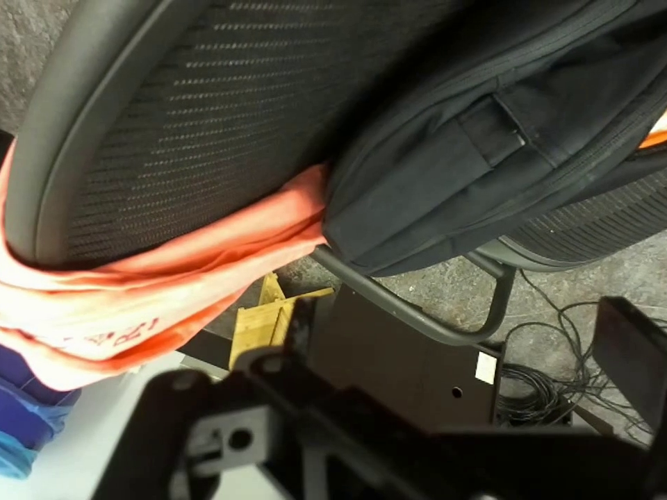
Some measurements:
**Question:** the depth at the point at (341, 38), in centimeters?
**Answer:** 24.7 cm or so.

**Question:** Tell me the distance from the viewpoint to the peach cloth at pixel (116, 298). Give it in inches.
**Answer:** 11.7 in or so.

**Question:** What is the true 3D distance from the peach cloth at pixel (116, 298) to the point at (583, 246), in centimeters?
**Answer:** Roughly 71.7 cm.

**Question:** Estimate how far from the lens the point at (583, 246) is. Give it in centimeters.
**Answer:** I'd say 79.1 cm.

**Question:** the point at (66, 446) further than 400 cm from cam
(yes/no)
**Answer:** No

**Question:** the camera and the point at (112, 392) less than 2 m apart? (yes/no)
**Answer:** No

